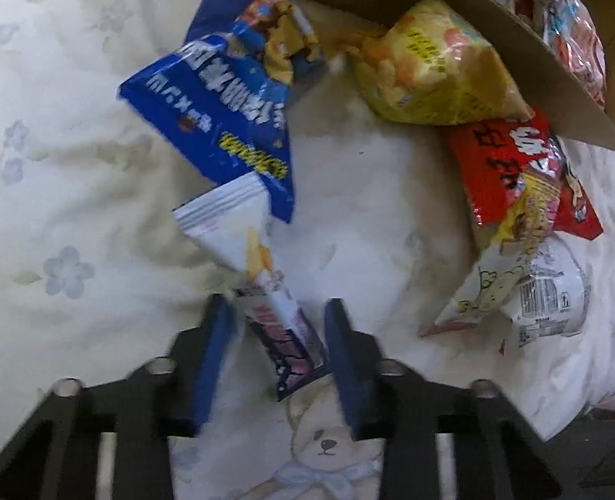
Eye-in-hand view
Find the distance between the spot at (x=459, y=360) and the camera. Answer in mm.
159 mm
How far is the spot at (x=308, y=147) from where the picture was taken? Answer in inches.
5.4 in
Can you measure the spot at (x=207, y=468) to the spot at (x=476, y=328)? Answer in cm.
15.7 cm
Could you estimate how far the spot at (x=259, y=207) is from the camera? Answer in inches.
4.0 in
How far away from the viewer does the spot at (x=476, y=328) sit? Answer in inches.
6.5 in
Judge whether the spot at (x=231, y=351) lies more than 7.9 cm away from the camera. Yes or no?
yes
